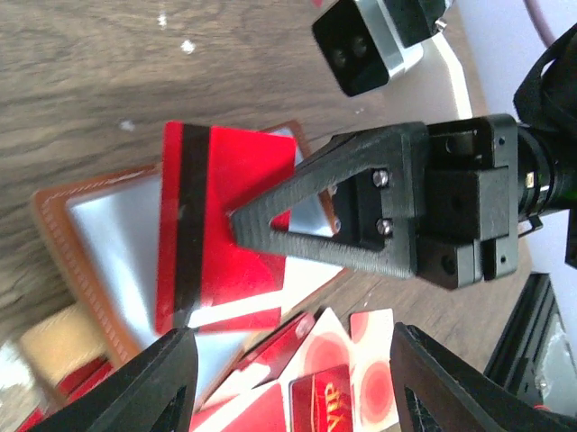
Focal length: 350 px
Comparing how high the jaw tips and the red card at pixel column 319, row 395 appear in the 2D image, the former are higher.
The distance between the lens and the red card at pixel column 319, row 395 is 8.6 inches.
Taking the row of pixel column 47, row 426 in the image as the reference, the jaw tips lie above it.
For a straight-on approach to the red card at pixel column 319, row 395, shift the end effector 0.6 inches to the right and 4.7 inches down.
